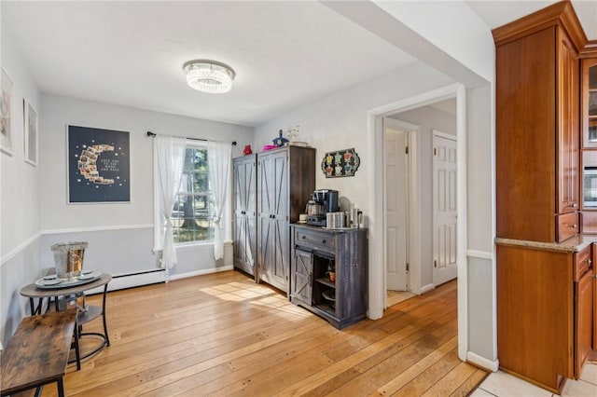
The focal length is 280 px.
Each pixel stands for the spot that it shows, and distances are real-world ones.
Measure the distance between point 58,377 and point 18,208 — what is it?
5.70 feet

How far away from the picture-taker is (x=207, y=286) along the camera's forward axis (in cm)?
408

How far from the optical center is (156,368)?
85.2 inches

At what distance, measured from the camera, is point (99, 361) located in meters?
2.26

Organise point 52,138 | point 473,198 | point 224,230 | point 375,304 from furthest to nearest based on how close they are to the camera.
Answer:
point 224,230 → point 52,138 → point 375,304 → point 473,198

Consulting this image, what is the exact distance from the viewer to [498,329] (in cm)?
210

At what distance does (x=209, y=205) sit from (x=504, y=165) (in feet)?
13.4

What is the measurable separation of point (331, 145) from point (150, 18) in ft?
7.12

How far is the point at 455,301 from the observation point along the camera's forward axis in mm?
3434

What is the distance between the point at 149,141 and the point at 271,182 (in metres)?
1.95

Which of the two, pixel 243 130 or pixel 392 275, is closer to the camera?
pixel 392 275

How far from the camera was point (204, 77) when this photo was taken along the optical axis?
8.75 ft

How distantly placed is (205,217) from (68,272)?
8.15ft

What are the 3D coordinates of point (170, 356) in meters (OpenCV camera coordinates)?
(-1.05, 1.29, 2.32)

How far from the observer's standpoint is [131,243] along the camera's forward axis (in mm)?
4043

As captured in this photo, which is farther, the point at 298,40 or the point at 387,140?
the point at 387,140

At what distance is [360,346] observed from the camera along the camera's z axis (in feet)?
8.05

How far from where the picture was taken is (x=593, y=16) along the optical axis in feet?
6.39

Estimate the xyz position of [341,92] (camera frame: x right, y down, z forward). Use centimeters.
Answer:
(51, -124, 333)

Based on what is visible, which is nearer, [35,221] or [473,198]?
[473,198]

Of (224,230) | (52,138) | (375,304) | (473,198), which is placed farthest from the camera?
(224,230)

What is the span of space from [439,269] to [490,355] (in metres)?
2.01

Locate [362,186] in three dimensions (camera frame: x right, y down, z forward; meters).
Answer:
(0.69, -0.13, 3.08)
